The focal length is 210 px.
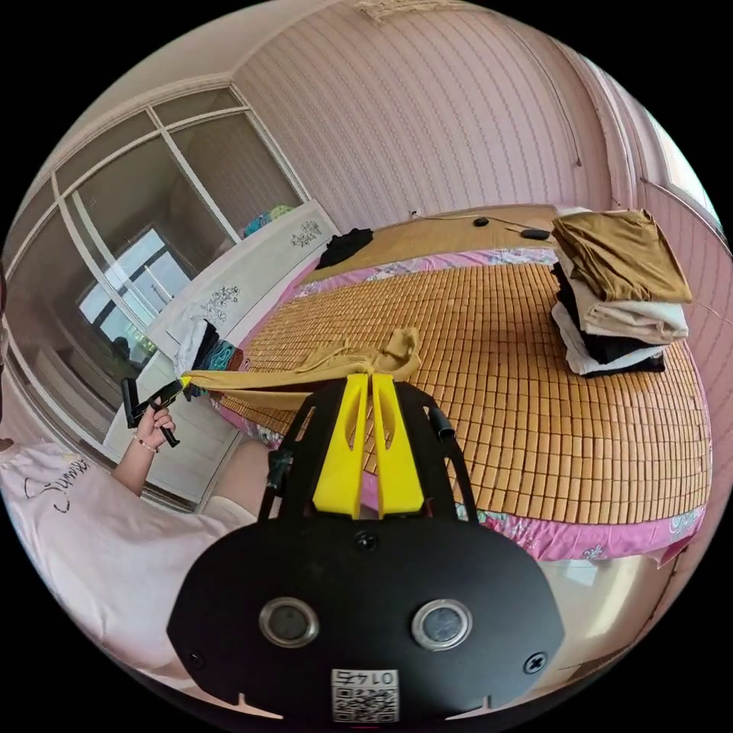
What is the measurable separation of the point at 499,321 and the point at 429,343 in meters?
0.22

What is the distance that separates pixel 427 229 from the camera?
1238mm

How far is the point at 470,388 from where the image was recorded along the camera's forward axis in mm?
461

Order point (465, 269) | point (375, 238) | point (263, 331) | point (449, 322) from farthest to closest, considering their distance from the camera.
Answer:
point (375, 238) > point (263, 331) > point (465, 269) > point (449, 322)

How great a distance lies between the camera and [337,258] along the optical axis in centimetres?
149.9

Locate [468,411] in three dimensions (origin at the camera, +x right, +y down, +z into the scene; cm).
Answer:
(21.4, 7.6, 43.2)

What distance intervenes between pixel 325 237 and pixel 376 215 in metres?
0.51

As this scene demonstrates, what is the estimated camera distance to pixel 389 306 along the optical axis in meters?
0.81

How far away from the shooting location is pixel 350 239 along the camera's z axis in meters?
1.58

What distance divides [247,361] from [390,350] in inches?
30.95

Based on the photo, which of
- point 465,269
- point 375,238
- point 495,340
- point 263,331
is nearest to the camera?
point 495,340

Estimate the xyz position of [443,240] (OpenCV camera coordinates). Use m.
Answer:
(0.414, -0.756, 1.026)

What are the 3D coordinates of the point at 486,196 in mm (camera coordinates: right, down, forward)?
(871, -1327, 1115)

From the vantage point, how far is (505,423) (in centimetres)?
38.2

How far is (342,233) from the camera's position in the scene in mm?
1871

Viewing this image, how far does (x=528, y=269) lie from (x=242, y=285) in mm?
1657

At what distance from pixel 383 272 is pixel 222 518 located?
118.1 centimetres

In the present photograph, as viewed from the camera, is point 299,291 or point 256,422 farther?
point 299,291

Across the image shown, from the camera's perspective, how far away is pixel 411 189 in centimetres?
131.4

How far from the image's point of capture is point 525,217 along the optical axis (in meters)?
0.87

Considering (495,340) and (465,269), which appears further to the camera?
(465,269)

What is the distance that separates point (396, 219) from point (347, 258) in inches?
25.76

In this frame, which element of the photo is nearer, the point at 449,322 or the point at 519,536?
the point at 519,536
